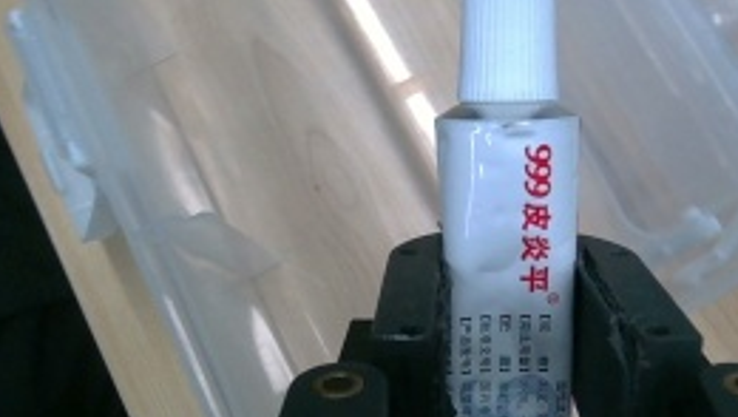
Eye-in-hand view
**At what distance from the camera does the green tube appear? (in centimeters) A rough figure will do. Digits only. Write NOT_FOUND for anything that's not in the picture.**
NOT_FOUND

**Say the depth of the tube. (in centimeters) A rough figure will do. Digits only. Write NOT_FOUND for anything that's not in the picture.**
9

